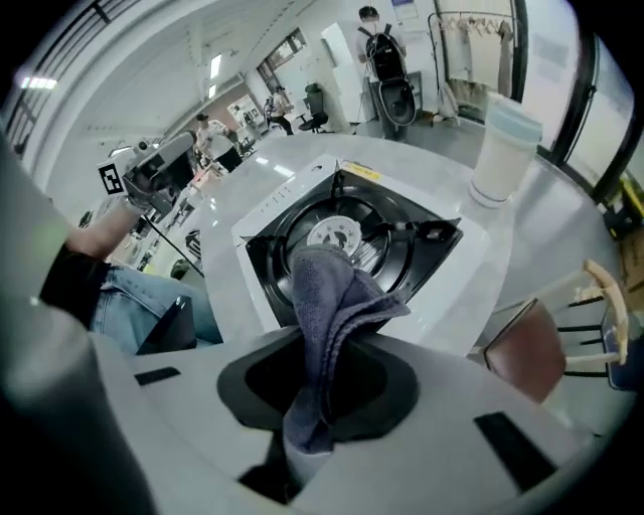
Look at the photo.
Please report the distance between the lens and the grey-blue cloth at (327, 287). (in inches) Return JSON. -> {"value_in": 3.8}
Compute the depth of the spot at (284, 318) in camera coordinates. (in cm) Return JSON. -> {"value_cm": 15.9}
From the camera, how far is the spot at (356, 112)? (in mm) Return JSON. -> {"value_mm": 1990}
